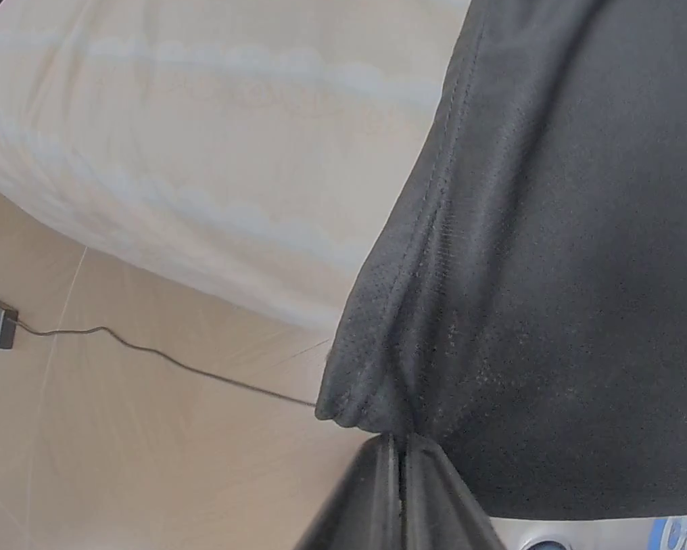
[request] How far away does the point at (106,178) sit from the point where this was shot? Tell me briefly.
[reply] That's 17.4 centimeters.
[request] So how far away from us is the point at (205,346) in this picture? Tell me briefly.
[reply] Depth: 58.7 centimeters.
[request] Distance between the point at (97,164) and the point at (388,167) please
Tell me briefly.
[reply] The distance is about 16.2 centimeters.
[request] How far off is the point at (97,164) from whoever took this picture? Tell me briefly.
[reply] Somewhere near 17.3 centimeters.
